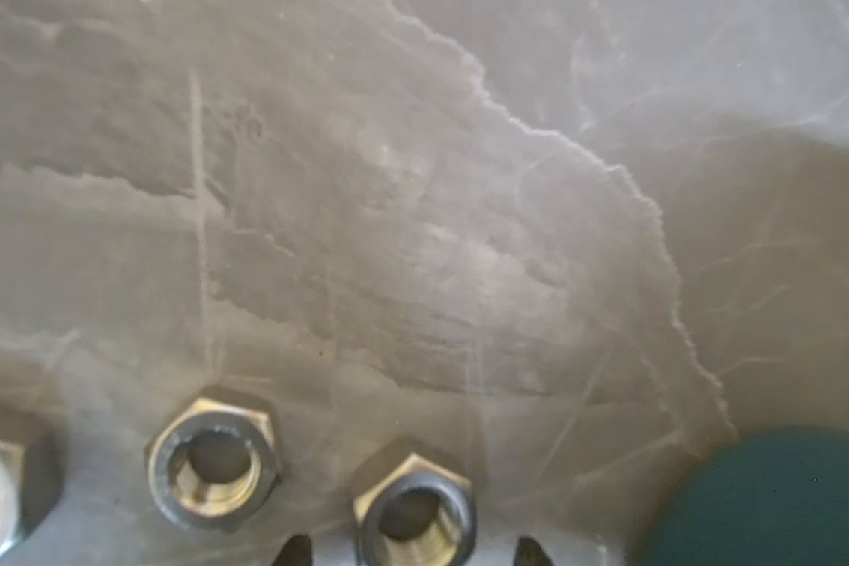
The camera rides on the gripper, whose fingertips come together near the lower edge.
Along the tool axis, the small nut @ column 412, row 502 sits beyond the tool tip by 1.3 cm.
The side offset from the fingertips to the small nut @ column 412, row 502 works out to 0.2 cm to the right.
